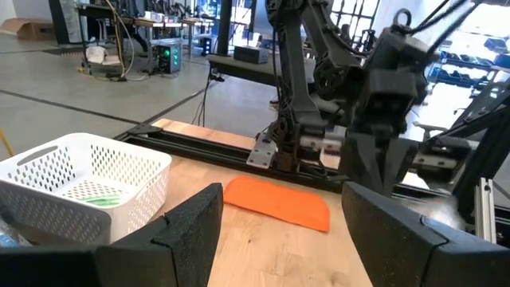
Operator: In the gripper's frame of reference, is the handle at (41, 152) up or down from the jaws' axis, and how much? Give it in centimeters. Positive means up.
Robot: -8.6
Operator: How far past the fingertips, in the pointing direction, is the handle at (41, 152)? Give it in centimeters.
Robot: 26.3
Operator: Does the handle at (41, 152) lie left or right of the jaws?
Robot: left
